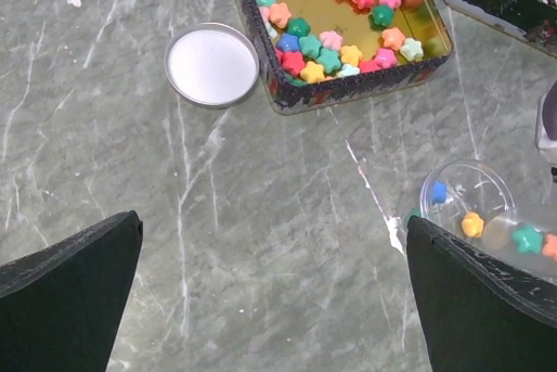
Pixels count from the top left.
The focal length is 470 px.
Only counting the approach direction, the peach star at (280, 14) is forward of the fingertip plane by 32 centimeters.
